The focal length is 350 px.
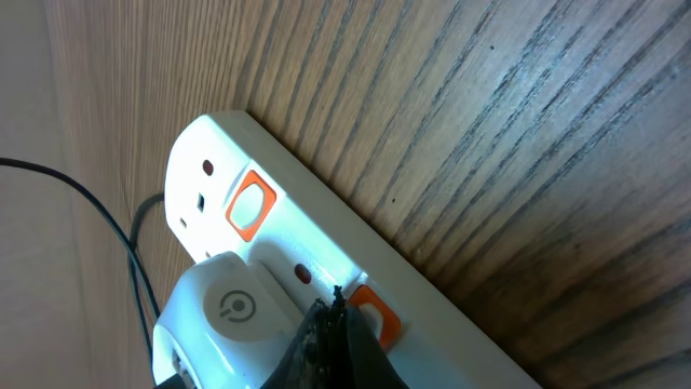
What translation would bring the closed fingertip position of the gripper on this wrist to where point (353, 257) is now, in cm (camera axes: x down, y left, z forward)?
(-1.6, -0.3, 0.8)

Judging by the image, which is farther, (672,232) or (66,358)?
(66,358)

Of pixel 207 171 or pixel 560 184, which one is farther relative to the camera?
pixel 207 171

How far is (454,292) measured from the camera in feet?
0.34

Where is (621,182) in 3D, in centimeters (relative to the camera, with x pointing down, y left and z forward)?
(-0.2, -5.8, 7.2)

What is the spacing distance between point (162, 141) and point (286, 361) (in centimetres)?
18.2

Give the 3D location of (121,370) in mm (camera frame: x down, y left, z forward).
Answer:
(239, 298, 468)

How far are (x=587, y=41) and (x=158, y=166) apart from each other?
0.22 meters

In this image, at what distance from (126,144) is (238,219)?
0.17 metres

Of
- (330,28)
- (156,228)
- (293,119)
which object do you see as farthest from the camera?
(156,228)

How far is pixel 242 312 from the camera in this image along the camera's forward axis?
93mm

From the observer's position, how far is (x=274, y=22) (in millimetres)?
123

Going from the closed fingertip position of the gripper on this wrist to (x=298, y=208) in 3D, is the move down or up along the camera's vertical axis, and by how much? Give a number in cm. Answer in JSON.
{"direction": "up", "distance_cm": 3.0}

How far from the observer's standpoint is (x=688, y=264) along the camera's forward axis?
0.07 meters

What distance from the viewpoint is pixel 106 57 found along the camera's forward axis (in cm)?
22.6

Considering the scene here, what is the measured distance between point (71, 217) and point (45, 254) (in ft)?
0.27

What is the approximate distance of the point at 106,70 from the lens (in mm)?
232

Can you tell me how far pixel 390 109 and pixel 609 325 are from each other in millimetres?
76

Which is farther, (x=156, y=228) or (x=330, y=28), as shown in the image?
(x=156, y=228)

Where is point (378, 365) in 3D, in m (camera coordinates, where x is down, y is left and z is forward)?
(0.030, -0.006, 0.060)

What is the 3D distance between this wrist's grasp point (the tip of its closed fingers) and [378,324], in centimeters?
1.1

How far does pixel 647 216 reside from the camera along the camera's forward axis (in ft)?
0.23

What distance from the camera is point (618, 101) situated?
0.07 meters

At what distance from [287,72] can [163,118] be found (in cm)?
10.8

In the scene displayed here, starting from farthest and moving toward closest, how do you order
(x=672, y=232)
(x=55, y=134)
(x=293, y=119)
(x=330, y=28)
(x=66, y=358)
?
(x=66, y=358) > (x=55, y=134) > (x=293, y=119) > (x=330, y=28) > (x=672, y=232)

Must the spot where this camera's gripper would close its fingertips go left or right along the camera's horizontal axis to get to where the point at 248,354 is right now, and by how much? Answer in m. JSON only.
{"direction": "left", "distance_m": 0.023}

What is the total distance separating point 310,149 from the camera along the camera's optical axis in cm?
12.8
